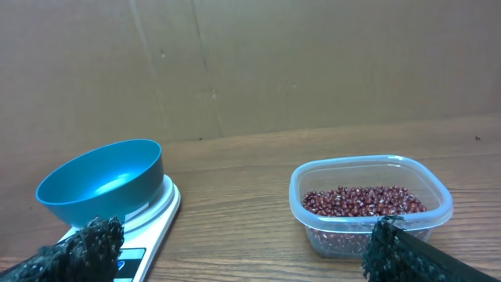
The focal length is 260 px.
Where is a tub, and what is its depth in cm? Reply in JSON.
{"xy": [314, 223], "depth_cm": 25.2}
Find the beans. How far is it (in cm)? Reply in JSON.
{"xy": [362, 200], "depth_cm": 30.9}
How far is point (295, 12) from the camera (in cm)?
50.8
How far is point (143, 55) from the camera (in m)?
0.587
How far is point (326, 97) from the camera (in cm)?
57.6
